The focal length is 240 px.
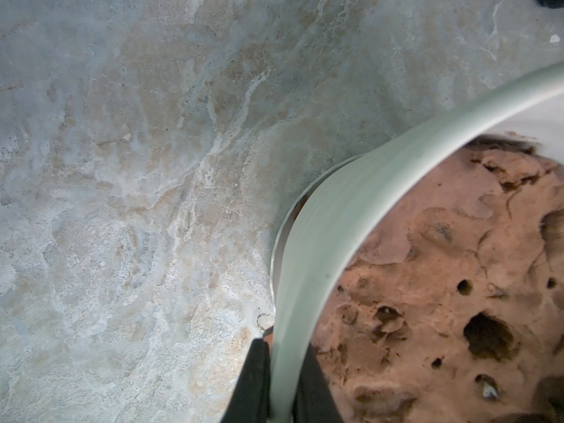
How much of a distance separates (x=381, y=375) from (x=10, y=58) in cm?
39.1

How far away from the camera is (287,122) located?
22.6cm

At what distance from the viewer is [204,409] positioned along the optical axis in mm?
250

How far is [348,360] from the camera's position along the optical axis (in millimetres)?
117

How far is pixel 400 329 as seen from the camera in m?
0.11

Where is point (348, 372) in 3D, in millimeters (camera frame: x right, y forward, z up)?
(33, 117, -75)

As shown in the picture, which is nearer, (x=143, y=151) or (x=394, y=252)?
(x=394, y=252)

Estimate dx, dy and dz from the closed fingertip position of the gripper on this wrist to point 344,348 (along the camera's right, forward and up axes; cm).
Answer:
(3.1, 2.3, -1.2)

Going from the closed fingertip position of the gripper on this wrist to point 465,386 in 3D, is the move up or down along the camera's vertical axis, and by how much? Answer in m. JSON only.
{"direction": "down", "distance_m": 0.027}

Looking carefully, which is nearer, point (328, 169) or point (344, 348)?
point (344, 348)

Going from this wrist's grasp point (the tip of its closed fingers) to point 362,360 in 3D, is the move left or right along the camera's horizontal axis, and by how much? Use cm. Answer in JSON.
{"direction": "right", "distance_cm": 4.0}

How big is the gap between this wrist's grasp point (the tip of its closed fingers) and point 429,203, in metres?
0.09

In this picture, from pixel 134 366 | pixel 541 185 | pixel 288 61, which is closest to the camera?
pixel 541 185

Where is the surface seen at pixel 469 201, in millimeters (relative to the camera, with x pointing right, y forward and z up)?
(80, 101, 4)

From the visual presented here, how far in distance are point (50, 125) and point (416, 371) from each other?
34.7 centimetres

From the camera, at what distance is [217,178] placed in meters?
0.23

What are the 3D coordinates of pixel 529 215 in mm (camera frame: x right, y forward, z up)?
(105, 100, -2)

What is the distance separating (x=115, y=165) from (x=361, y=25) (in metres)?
0.26

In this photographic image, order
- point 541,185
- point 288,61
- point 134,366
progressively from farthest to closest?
1. point 134,366
2. point 288,61
3. point 541,185

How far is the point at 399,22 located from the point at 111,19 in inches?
10.46

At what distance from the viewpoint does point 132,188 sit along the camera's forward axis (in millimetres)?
233

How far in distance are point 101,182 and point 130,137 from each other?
5.1 cm

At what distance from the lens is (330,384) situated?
0.12 meters

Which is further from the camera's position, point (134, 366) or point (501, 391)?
point (134, 366)

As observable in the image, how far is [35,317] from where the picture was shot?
24.5 cm

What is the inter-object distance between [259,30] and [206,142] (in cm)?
10.8

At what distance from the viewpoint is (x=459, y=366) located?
4.42 inches
